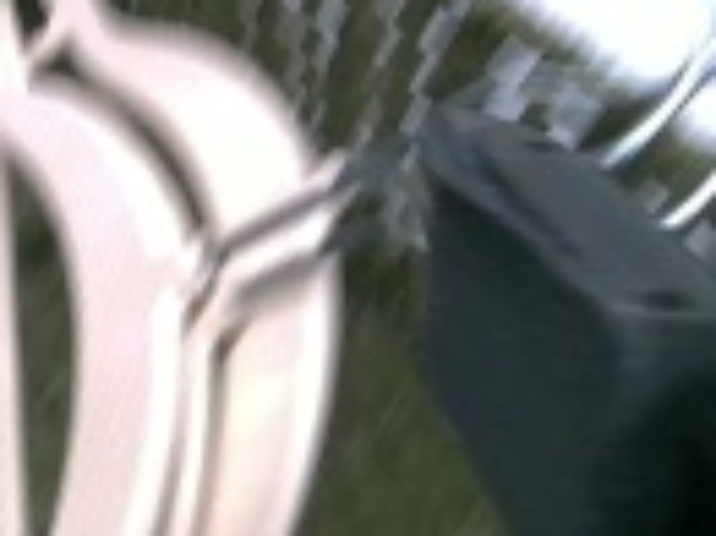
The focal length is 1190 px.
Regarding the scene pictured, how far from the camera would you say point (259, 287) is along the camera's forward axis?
18.1cm

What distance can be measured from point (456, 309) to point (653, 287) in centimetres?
2.0

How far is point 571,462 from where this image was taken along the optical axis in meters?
0.081

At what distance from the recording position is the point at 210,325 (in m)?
0.178

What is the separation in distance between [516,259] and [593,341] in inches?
0.42

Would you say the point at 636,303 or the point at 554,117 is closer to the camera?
the point at 636,303

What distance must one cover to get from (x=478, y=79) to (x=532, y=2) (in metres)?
0.019

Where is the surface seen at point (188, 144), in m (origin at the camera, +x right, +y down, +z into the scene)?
(-0.029, -0.021, 0.201)

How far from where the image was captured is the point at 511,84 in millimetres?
193

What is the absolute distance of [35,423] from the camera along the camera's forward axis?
0.262m

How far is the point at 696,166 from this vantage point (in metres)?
0.173

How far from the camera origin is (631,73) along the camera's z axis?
178mm

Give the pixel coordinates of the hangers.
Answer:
[150, 385]

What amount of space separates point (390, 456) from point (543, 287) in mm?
189

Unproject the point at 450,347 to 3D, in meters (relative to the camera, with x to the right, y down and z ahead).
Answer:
(0.007, 0.006, 0.097)

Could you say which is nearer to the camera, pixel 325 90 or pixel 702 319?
pixel 702 319

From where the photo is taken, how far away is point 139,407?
0.560ft

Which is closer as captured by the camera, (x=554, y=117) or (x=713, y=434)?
(x=713, y=434)
